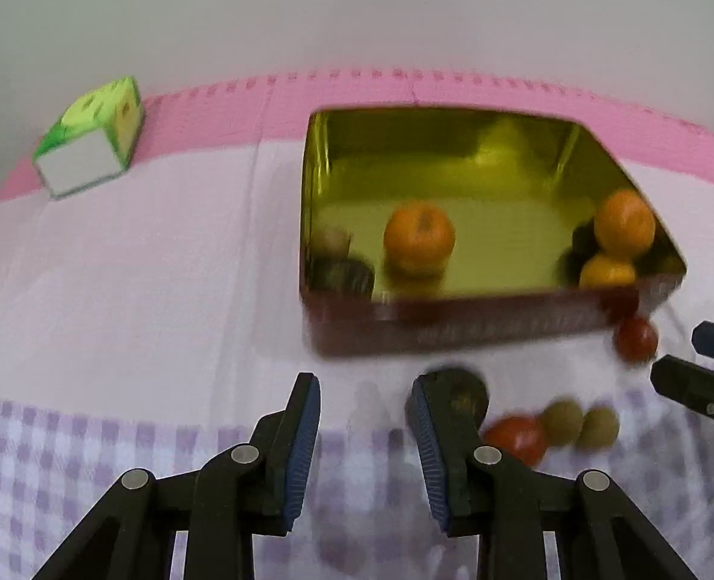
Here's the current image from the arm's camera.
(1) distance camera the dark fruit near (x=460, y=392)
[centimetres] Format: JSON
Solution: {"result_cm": 15.3}
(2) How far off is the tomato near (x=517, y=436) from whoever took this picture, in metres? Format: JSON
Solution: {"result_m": 0.139}
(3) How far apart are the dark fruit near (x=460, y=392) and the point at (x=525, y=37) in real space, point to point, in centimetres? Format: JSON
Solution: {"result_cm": 44.1}
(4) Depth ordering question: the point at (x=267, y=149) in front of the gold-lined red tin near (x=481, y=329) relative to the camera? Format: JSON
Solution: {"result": false}
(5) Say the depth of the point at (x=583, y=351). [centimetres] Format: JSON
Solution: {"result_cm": 18.7}
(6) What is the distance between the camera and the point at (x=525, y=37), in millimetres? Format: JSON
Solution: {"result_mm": 348}
